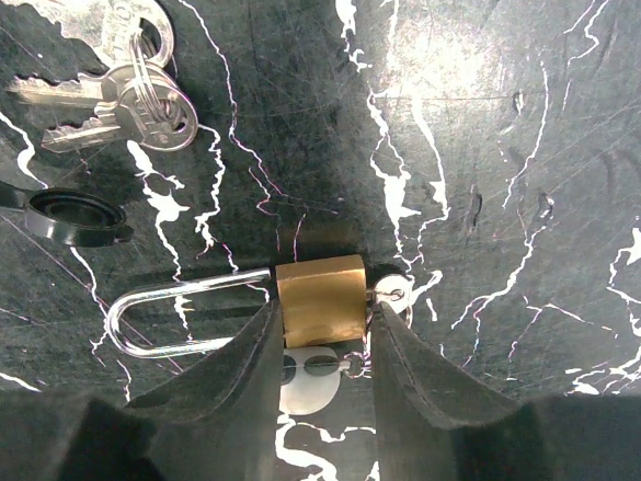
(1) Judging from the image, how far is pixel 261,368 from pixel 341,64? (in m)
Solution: 0.073 m.
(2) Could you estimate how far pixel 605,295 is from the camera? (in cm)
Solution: 16.5 cm.
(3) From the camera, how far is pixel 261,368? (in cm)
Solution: 9.2 cm.
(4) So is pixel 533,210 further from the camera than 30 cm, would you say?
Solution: No.
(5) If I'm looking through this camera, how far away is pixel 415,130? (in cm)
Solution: 12.6 cm.
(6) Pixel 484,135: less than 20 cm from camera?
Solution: Yes.
